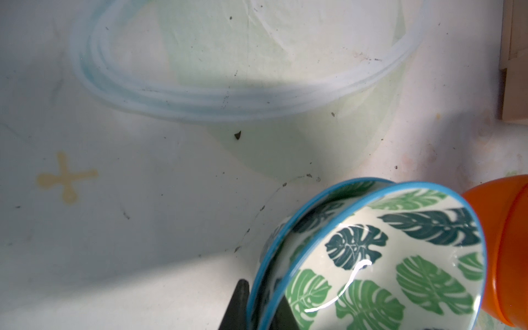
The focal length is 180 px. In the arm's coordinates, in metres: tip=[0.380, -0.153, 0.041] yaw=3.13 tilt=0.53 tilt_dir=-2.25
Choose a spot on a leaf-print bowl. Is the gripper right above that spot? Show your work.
Leaf-print bowl: at (376, 259)
Going straight down, the gripper lands at: (244, 252)
Gap right in the image: about 0.084 m
Gap up in the image: about -0.006 m
Image right, in the arm's axes = (cos(yaw), sin(yaw)) = (cos(3.13), sin(3.13)) = (-1.000, 0.012)
Image up, in the arm's axes = (-sin(yaw), cos(yaw)) = (-0.012, -1.000)
Move = gap right * image right + gap up * image up = 0.084 * (-1.000, 0.012) + (-0.006) * (-0.012, -1.000) = (-0.084, 0.007) m
Goal = tip + move = (0.380, -0.153) + (-0.084, 0.007) = (0.296, -0.146) m
Distance to move = sqrt((-0.084)^2 + 0.007^2) = 0.084 m
Lined up (within 0.02 m)? 0.084 >= 0.02, so no
